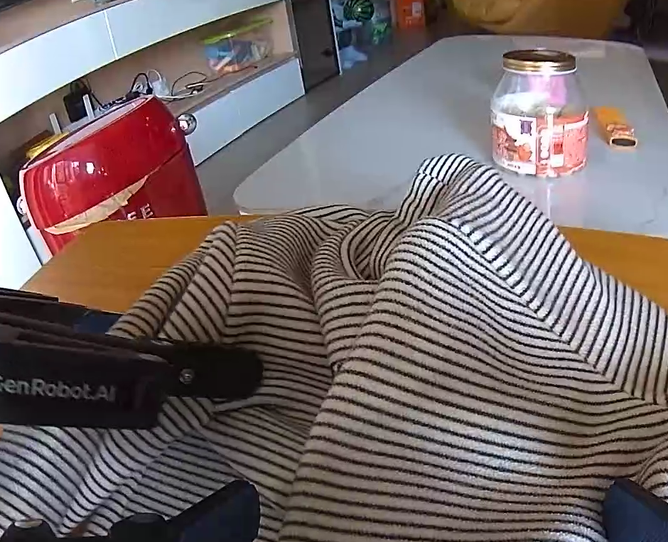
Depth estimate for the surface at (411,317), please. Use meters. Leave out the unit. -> 0.155
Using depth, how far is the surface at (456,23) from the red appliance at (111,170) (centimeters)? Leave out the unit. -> 431.8
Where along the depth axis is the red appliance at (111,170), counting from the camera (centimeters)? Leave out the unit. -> 64.9
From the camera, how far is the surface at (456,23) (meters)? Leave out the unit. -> 4.225
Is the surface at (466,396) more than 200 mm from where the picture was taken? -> nope
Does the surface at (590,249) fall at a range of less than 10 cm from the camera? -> nope
